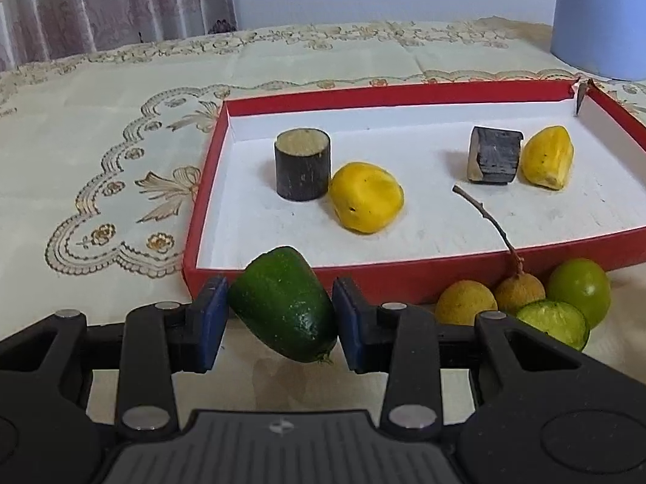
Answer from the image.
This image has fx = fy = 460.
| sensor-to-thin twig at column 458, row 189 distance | 0.271 metres |
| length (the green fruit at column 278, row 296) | 0.038 metres |
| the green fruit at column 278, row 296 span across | 0.025 metres |
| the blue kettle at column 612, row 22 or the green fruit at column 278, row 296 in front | The green fruit |
